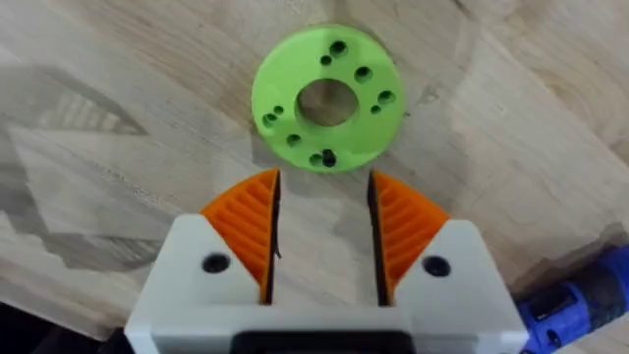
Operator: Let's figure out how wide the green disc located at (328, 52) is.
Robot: The real width of the green disc located at (328, 52) is roughly 9.1 centimetres.
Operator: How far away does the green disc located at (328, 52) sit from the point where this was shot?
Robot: From where the picture was taken, the green disc located at (328, 52) is about 19.7 centimetres away.
